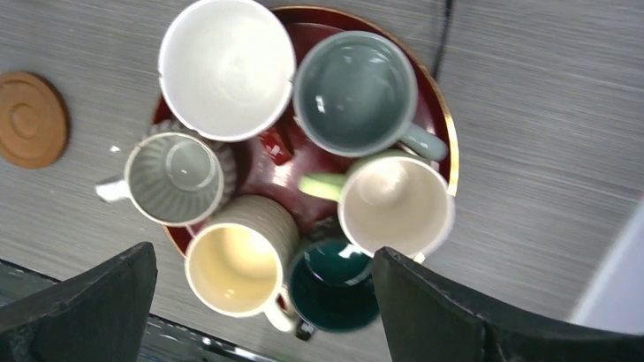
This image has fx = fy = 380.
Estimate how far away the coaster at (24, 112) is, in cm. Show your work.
Actual size ~ 10.7 cm
Edges: (24, 72), (24, 167)
Size in pixels = 167 - 72 = 95 px
Distance from the camera = focal length * actual size / size in pixels = 380 * 10.7 / 95 = 42.8 cm
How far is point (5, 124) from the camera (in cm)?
44.0
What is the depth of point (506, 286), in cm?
38.8
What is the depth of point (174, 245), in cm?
41.5
